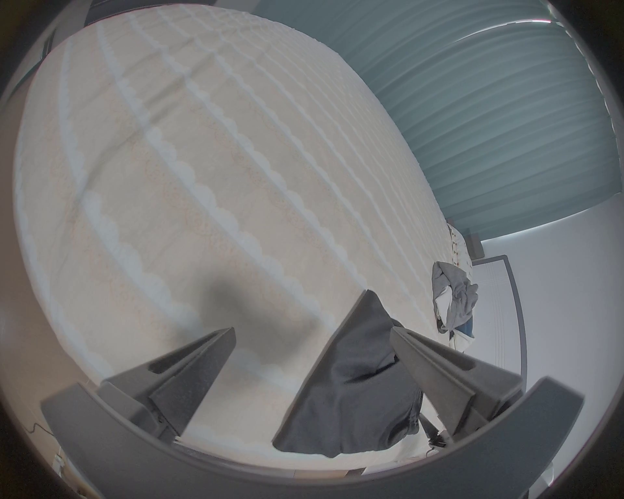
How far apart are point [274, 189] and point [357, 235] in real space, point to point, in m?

0.136 m

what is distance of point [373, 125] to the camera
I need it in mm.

486 mm

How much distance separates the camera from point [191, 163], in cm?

12.0 cm

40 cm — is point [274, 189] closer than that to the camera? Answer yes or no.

Yes

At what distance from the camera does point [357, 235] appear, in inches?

9.6 in

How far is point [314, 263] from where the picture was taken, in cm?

18.4 cm

